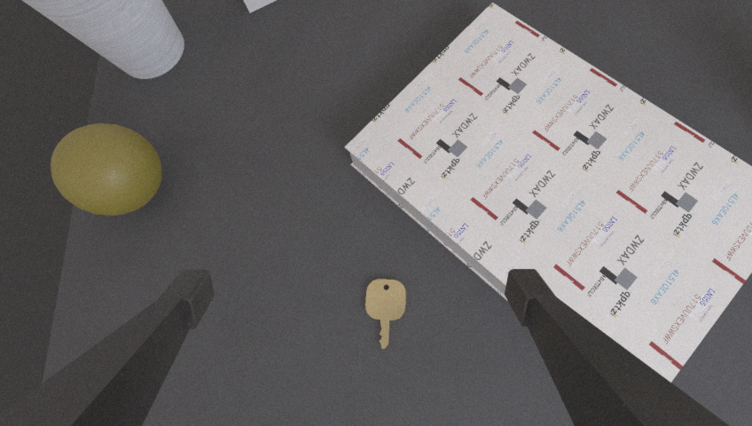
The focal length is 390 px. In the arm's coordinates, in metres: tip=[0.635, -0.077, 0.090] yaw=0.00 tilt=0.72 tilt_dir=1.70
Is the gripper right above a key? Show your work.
Key: at (385, 304)
Going straight down, the gripper lands at: (385, 305)
Offset right in the picture ≈ -0.001 m
Offset up in the picture ≈ 0.001 m
Picture right, in the arm's axes = (cos(yaw), sin(yaw)) = (cos(0.00), sin(0.00)) = (1.000, 0.000)
Picture up, in the arm's axes = (-sin(yaw), cos(yaw)) = (0.000, 1.000)
Move = offset right × picture right + offset up × picture up = -0.001 × (1.000, 0.000) + 0.001 × (0.000, 1.000) = (-0.001, 0.001) m
New position = tip + move = (0.635, -0.077) + (-0.001, 0.001) = (0.634, -0.076) m
Length of the move = √((-0.001)² + 0.001²) = 0.001 m
Lined up (within 0.02 m)? 0.001 < 0.02, so yes
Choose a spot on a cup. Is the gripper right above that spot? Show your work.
Cup: at (121, 31)
Going straight down, the gripper lands at: (385, 305)
Offset right in the picture ≈ -0.192 m
Offset up in the picture ≈ 0.200 m
Picture right, in the arm's axes = (cos(yaw), sin(yaw)) = (cos(0.00), sin(0.00)) = (1.000, 0.000)
Picture up, in the arm's axes = (-sin(yaw), cos(yaw)) = (0.000, 1.000)
Move = offset right × picture right + offset up × picture up = -0.192 × (1.000, 0.000) + 0.200 × (0.000, 1.000) = (-0.192, 0.200) m
New position = tip + move = (0.635, -0.077) + (-0.192, 0.200) = (0.443, 0.123) m
Length of the move = √((-0.192)² + 0.200²) = 0.277 m
Lined up (within 0.02 m)? 0.277 ≥ 0.02, so no
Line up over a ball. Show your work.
Ball: at (105, 169)
Going straight down, the gripper lands at: (385, 305)
Offset right in the picture ≈ -0.180 m
Offset up in the picture ≈ 0.088 m
Picture right, in the arm's axes = (cos(yaw), sin(yaw)) = (cos(0.00), sin(0.00)) = (1.000, 0.000)
Picture up, in the arm's axes = (-sin(yaw), cos(yaw)) = (0.000, 1.000)
Move = offset right × picture right + offset up × picture up = -0.180 × (1.000, 0.000) + 0.088 × (0.000, 1.000) = (-0.180, 0.088) m
New position = tip + move = (0.635, -0.077) + (-0.180, 0.088) = (0.455, 0.011) m
Length of the move = √((-0.180)² + 0.088²) = 0.200 m
Already lined up (within 0.02 m)? 0.200 ≥ 0.02, so no
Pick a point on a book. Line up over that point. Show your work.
Book: at (567, 186)
Going straight down, the gripper lands at: (385, 305)
Offset right in the picture ≈ 0.122 m
Offset up in the picture ≈ 0.073 m
Picture right, in the arm's axes = (cos(yaw), sin(yaw)) = (cos(0.00), sin(0.00)) = (1.000, 0.000)
Picture up, in the arm's axes = (-sin(yaw), cos(yaw)) = (0.000, 1.000)
Move = offset right × picture right + offset up × picture up = 0.122 × (1.000, 0.000) + 0.073 × (0.000, 1.000) = (0.122, 0.073) m
New position = tip + move = (0.635, -0.077) + (0.122, 0.073) = (0.757, -0.004) m
Length of the move = √(0.122² + 0.073²) = 0.142 m
Already lined up (within 0.02 m)? 0.142 ≥ 0.02, so no
